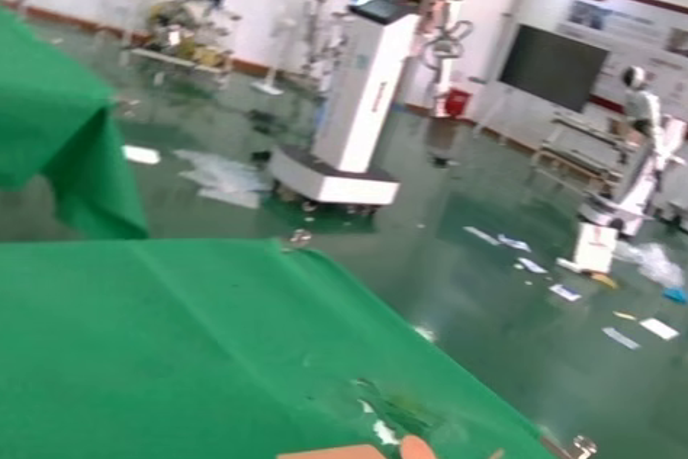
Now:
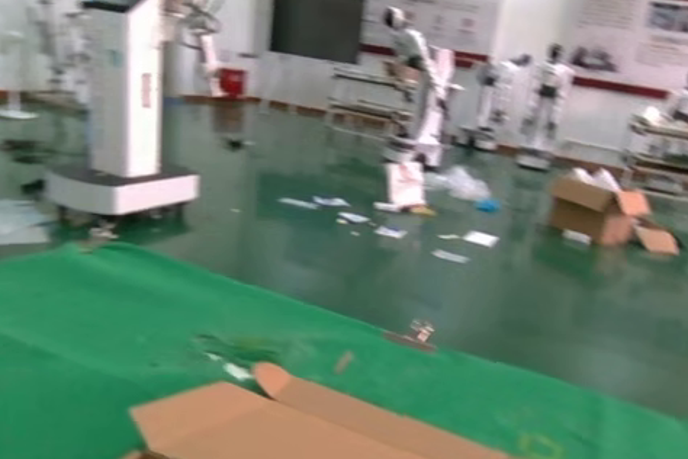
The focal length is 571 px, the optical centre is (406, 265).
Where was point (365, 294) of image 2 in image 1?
[519, 348]
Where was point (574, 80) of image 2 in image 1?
out of view
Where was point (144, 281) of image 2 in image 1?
[326, 299]
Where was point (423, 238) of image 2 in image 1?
[593, 305]
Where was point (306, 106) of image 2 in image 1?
[517, 141]
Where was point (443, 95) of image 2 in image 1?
[662, 165]
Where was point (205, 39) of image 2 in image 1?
[445, 62]
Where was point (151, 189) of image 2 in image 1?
[354, 186]
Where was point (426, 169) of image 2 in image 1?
[620, 236]
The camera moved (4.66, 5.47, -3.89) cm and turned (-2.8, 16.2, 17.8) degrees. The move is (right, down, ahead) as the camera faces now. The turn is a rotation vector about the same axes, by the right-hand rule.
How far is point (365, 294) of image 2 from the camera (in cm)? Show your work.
Match in image 1: (519, 348)
Lens distortion: small
With the camera's turn undone = (519, 348) rotated by (2.8, -16.2, -17.8) degrees = (374, 306)
Shift in y = 306 - 294 = 12 px
Pixels from centre = 306 - 265 = 41 px
Depth = (focal length * move down - pixels from centre * move ahead) / shift = (571 * 5.47 - 41 * (-3.89)) / 12 = (3123.37 - (-159.49)) / 12 = 3282.86 / 12 = 273.6 cm
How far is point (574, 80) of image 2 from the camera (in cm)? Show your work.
Match in image 1: out of view, so can't triangulate
Depth by eye ≈ 597.0 cm
